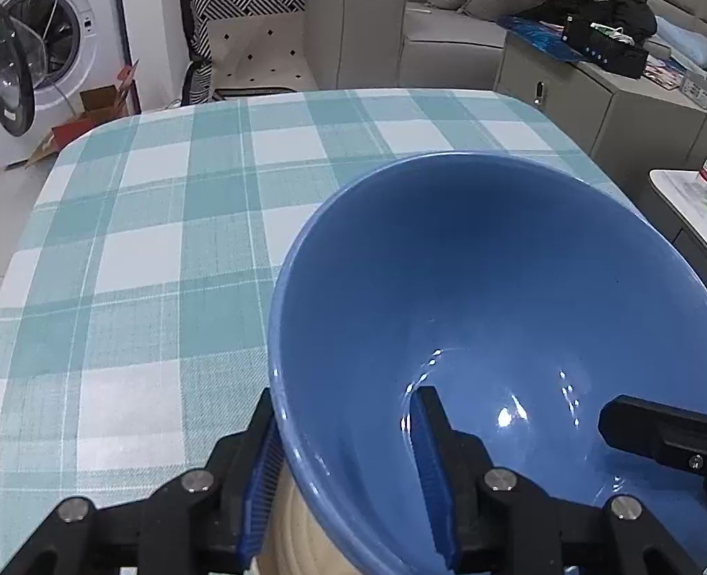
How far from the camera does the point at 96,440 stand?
0.733 ft

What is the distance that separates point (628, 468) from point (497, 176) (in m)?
0.132

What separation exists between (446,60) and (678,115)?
68.5 cm

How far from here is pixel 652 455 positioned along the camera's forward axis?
0.109 m

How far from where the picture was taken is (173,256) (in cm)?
33.2

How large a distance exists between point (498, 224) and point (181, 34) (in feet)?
5.578

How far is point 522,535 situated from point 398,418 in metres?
0.101

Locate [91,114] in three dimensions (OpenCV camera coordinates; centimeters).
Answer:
(-84.6, -56.0, 110.4)

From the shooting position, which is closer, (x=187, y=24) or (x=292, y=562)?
(x=292, y=562)

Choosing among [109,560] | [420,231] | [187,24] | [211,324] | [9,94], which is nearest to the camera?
[109,560]

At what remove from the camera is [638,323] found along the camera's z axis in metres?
0.155

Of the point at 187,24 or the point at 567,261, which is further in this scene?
the point at 187,24

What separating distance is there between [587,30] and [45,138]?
5.197 ft

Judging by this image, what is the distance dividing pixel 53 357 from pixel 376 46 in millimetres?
1126

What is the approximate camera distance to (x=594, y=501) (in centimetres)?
13.7

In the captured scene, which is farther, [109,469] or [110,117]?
[110,117]

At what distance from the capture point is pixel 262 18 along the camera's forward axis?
154.3 cm

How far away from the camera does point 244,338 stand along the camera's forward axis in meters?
0.286

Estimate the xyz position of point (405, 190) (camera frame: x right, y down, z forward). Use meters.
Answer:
(0.019, -0.035, 0.152)

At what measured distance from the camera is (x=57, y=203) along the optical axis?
374mm

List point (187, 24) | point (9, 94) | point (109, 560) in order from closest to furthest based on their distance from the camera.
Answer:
point (109, 560) → point (9, 94) → point (187, 24)

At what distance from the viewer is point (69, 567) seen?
0.158ft

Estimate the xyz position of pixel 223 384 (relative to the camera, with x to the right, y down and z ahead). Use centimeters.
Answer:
(-8.4, 6.2, 26.1)
